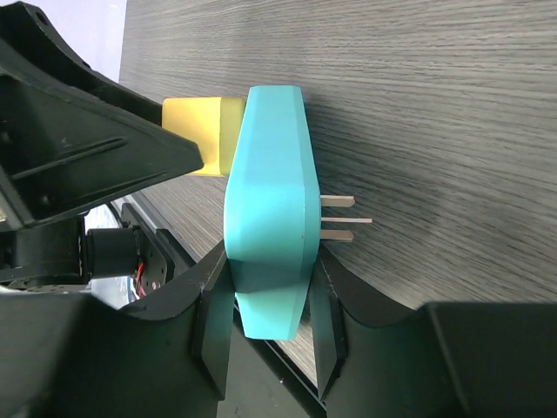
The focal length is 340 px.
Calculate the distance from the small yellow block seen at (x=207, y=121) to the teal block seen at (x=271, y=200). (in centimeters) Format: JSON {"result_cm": 8.7}
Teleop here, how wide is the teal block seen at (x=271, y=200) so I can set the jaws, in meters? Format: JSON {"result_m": 0.031}
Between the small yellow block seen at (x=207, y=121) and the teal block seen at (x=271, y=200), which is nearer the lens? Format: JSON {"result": "teal block"}
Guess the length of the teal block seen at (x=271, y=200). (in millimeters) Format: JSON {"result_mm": 134}
